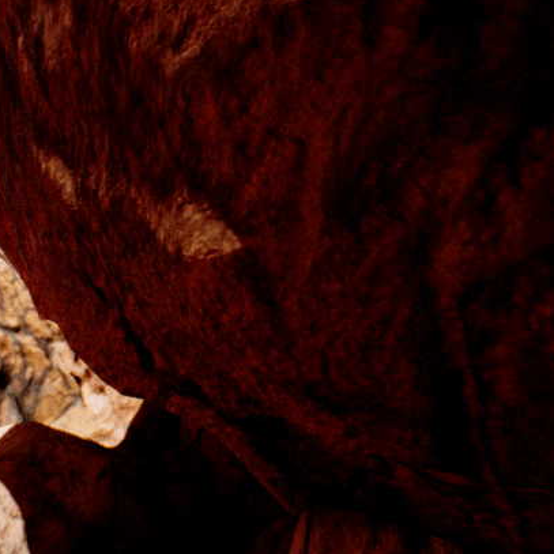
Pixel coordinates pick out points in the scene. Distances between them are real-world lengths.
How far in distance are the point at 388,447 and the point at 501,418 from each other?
98 centimetres

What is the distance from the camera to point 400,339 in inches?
132

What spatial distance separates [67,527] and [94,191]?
952 centimetres

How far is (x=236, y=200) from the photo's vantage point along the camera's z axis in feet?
10.9

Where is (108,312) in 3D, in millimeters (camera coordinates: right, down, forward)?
(-2166, 448, 5383)

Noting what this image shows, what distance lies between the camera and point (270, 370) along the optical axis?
12.7 feet

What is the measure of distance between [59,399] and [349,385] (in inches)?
1027

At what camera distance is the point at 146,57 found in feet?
10.9

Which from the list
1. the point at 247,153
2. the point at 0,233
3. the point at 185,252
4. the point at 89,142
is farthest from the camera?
the point at 0,233

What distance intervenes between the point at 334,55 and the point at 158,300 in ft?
9.29

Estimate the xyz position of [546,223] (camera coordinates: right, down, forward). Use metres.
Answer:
(1.37, -0.29, 2.43)

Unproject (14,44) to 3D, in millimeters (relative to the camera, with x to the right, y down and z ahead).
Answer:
(-3160, -2802, 4699)

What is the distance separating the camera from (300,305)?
3.48 metres

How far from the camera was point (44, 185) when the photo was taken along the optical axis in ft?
16.1

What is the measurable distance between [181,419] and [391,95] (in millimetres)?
25381

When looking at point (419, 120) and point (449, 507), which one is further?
point (449, 507)

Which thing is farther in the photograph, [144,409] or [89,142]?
[144,409]

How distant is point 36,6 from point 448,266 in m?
4.83

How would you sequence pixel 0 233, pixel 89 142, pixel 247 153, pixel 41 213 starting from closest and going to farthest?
pixel 247 153
pixel 89 142
pixel 41 213
pixel 0 233

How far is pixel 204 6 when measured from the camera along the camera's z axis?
9.56 feet

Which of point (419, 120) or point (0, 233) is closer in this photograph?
point (419, 120)

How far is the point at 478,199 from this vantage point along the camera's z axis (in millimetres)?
2588

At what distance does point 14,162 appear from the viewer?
214 inches
